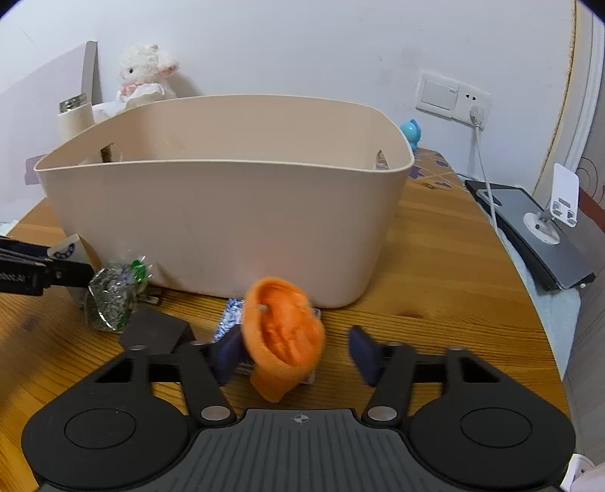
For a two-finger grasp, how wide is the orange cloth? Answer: 40 millimetres
